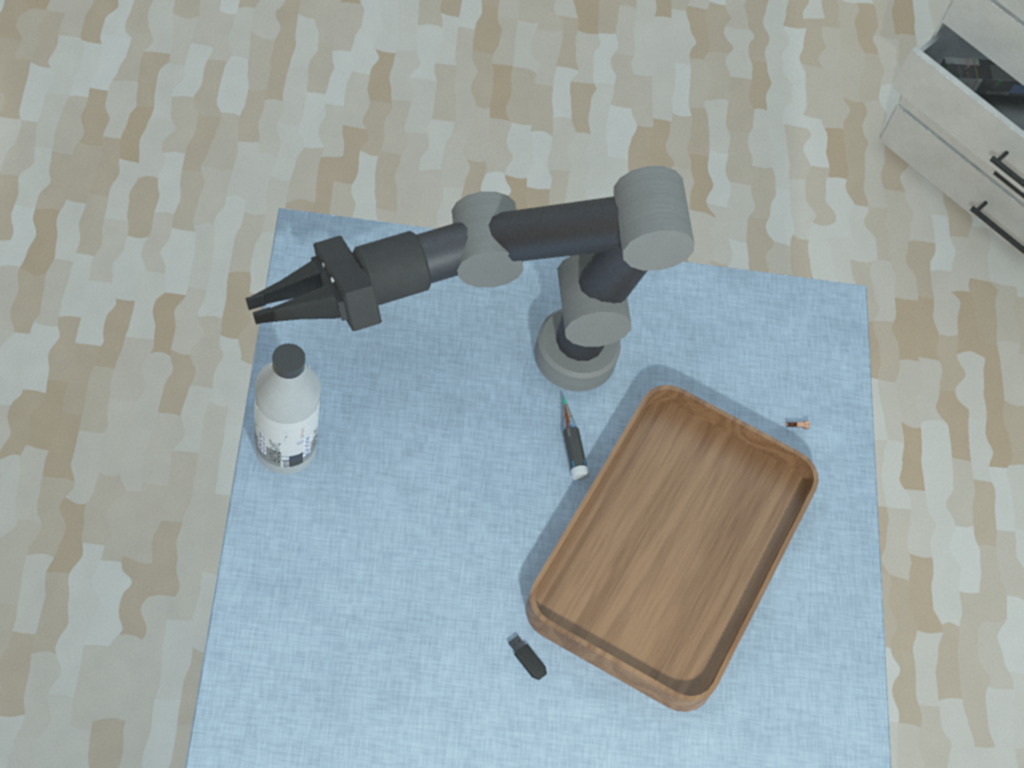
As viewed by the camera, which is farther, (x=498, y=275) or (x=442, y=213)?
(x=442, y=213)

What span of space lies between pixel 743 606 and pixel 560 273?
0.374 meters

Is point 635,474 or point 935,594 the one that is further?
point 935,594

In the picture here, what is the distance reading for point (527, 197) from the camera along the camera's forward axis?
282.9 centimetres

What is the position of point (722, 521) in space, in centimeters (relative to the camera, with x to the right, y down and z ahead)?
(21.2, 13.8, 166.6)

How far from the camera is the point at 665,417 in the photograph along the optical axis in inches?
67.61

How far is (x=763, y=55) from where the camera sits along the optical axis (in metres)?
3.063

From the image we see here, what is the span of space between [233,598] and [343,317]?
0.285m

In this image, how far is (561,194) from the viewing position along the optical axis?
2.842 metres

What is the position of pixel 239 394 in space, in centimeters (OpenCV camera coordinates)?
(-42.2, 1.6, 256.7)

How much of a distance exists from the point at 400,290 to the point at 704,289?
1.223 feet

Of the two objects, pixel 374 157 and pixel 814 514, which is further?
pixel 374 157

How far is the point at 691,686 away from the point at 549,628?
0.148 meters

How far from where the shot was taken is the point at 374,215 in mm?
2767

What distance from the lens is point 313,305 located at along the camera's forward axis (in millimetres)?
1580

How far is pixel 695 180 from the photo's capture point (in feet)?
9.503

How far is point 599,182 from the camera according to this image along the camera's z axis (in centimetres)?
286.6

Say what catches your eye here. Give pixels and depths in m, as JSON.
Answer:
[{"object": "tray", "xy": [673, 548], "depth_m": 1.644}, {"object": "bottle", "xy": [286, 411], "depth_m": 1.522}]
